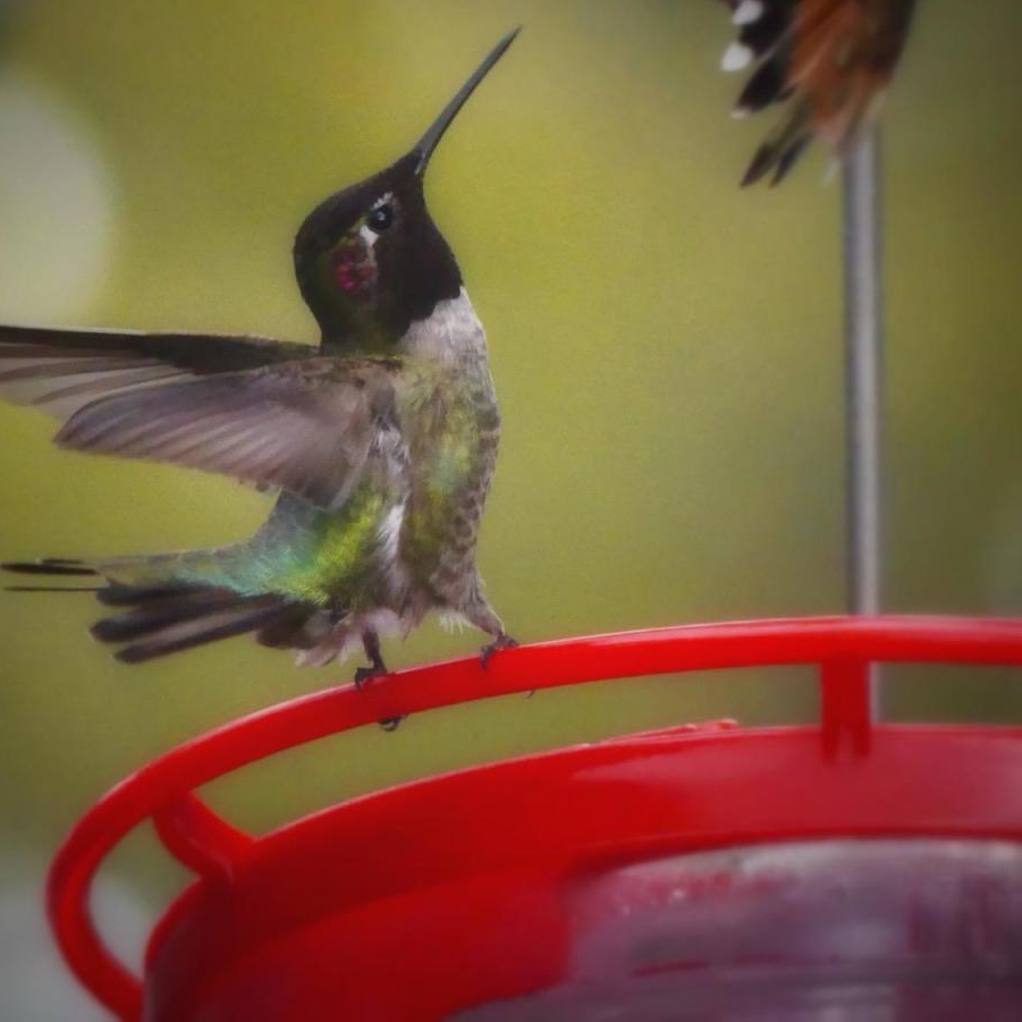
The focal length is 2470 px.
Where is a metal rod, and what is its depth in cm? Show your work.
Pixel: (862, 371)
Opposite edges: (866, 137), (866, 611)
Size in the image = 611 - 137 = 474 px
Actual size ≈ 5.4 cm
Distance from the camera = focal length * actual size / size in the image = 2470 * 5.4 / 474 = 28.1 cm
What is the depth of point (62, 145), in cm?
30.9
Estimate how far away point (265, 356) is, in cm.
24.9
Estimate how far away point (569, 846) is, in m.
0.197
